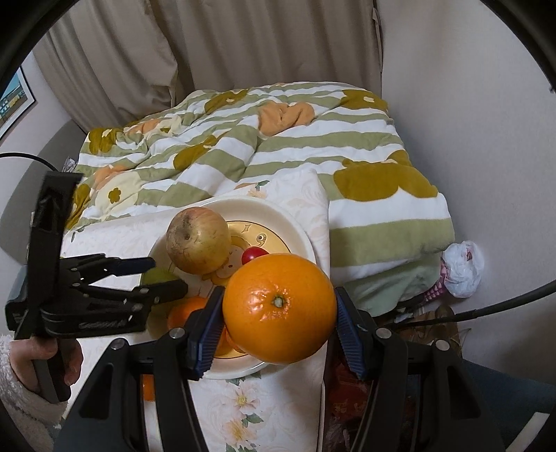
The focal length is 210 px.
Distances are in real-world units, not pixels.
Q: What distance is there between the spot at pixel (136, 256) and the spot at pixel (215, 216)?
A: 0.179m
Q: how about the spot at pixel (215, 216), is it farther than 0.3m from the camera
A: no
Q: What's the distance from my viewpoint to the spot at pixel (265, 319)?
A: 0.086m
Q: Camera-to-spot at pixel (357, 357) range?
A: 0.068m
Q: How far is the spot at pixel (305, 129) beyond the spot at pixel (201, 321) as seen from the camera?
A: 0.581m
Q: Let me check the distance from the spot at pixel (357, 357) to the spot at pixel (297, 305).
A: 0.034m
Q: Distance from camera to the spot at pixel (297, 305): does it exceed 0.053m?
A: yes
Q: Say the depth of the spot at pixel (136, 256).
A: 0.276m
